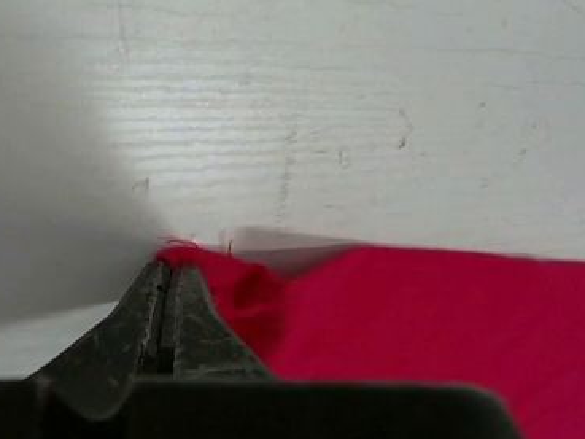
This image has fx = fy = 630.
pixel <347, 167> depth: 15.9 cm
pixel <258, 404> z-depth: 3.4 cm
pixel <468, 53> observed depth: 15.9 cm
lens-to-pixel <530, 193> distance: 19.8 cm
pixel <40, 283> to pixel <261, 407> straight line: 11.4 cm
3D distance between pixel <530, 193> and pixel <258, 404>: 17.9 cm
pixel <261, 407> camera distance: 3.4 cm
depth at pixel <318, 350>: 18.6 cm
